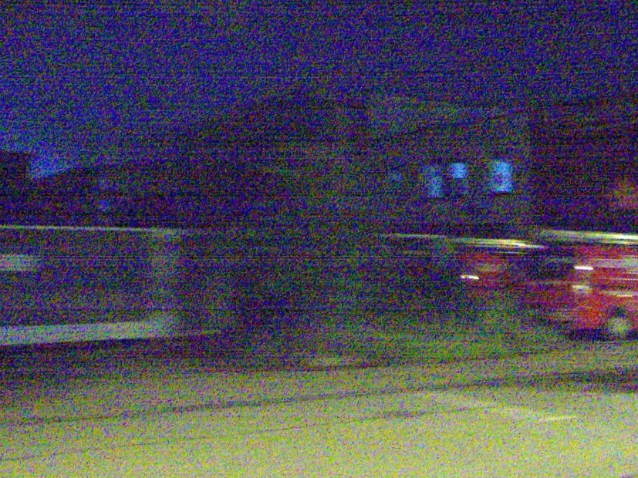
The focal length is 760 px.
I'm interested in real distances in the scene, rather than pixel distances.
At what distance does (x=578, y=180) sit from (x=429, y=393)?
2231 cm

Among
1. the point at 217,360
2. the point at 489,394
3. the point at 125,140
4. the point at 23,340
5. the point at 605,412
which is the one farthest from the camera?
the point at 125,140

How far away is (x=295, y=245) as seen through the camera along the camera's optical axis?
11.6 m

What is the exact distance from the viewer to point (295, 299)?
12.9 metres

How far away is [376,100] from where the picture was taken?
1529 inches

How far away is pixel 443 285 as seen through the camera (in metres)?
15.3

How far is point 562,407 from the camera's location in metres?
7.82

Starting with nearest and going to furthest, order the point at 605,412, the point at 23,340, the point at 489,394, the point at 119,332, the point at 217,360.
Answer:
the point at 605,412, the point at 489,394, the point at 217,360, the point at 23,340, the point at 119,332

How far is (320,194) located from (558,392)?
12.6 feet

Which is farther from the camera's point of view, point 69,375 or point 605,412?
point 69,375

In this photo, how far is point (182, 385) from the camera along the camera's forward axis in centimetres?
818

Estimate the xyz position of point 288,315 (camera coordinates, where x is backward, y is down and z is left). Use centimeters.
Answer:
(-1165, 113, 48)

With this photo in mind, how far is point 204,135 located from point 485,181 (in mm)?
22339

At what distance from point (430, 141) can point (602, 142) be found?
8471 millimetres

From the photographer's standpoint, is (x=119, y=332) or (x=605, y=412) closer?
(x=605, y=412)

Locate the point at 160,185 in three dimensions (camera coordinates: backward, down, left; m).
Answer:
(-54.79, -3.78, 11.60)

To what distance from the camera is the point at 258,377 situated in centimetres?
897

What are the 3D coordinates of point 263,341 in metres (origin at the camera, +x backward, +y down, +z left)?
(-11.47, 1.49, 0.86)

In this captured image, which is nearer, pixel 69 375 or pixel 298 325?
pixel 69 375

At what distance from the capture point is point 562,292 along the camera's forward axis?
53.2ft

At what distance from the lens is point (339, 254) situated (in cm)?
1142

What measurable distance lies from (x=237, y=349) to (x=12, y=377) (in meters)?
3.50

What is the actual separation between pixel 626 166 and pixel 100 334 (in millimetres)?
20716
